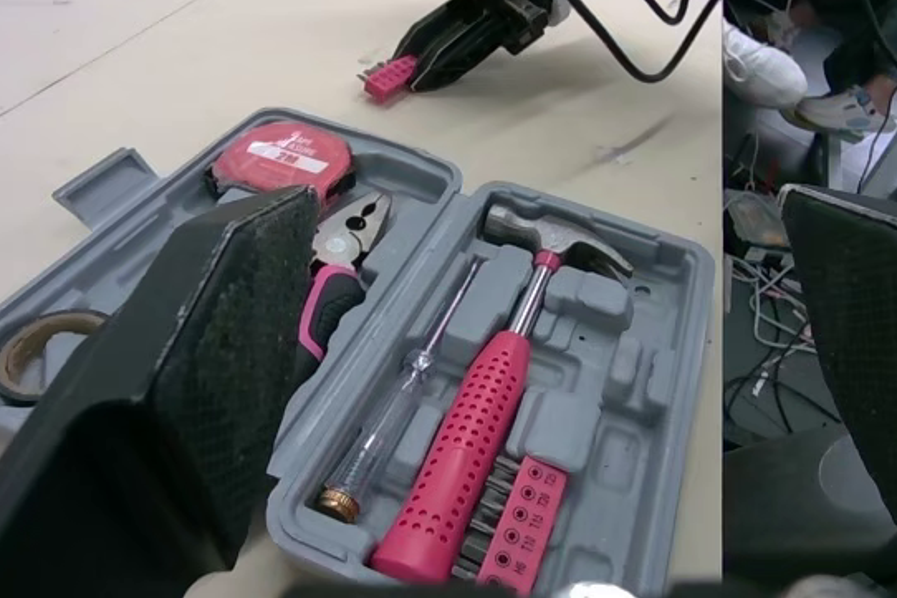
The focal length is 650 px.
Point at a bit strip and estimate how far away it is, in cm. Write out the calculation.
Pixel: (512, 520)
Edge pixels: (501, 516), (551, 536)
Size in the image = sqrt((551 - 501)**2 + (536 - 516)**2) = 54 px
Real size ~ 1.7 cm
Distance = focal length * real size / size in the image = 650 * 1.7 / 54 = 20.5 cm
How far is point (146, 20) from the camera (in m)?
0.46
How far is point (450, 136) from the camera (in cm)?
39.6
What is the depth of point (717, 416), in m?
0.26
